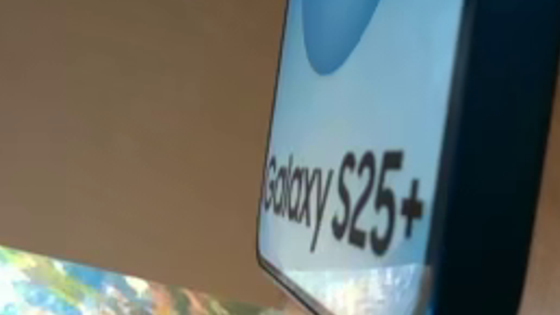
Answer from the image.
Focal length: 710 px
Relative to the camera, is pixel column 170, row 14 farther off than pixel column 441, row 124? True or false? true
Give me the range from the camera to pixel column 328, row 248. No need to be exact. about 73 mm
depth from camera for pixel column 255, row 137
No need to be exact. about 823 mm
